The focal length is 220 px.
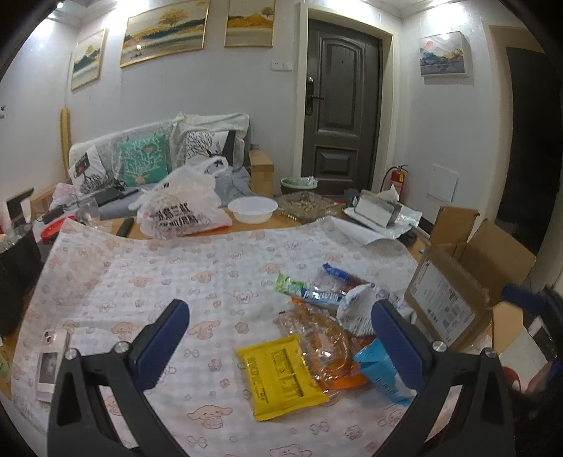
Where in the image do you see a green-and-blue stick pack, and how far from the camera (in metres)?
[304,290], 0.322 metres

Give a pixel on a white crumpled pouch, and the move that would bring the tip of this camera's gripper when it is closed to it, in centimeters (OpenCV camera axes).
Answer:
(354, 304), offset (10.3, 5.9, 15.2)

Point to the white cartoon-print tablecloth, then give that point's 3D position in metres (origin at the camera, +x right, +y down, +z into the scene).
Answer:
(148,281), at (-0.260, 0.085, 0.359)

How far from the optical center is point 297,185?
1.54 meters

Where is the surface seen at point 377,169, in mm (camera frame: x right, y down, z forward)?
(1080, -772, 2163)

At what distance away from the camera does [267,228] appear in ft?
1.89

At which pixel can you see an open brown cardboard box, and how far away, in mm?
[454, 299], 222 mm

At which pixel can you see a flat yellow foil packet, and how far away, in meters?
(280, 376), 0.209 meters

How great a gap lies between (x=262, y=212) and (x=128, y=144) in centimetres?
144.7

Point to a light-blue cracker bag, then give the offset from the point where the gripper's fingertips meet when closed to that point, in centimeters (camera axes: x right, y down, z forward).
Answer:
(382, 374), offset (11.6, 12.1, 5.9)

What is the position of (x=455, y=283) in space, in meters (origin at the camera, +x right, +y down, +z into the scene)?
(0.241, 0.063, 0.220)

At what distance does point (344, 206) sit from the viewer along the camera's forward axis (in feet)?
2.14

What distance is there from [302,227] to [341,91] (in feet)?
6.44

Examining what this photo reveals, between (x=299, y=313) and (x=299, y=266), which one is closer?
(x=299, y=313)

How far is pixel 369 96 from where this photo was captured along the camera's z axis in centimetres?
180.8

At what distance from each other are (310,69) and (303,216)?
1.87 m

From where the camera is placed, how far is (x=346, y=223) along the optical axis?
1.730 ft

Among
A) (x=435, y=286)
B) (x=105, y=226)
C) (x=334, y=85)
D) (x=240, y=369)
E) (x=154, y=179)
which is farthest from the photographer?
(x=334, y=85)

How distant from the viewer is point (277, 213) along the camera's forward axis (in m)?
0.66

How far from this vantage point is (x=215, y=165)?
0.50 m

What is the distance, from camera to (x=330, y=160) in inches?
83.71

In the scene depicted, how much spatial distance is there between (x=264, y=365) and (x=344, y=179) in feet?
7.57

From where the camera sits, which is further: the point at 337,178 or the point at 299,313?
the point at 337,178
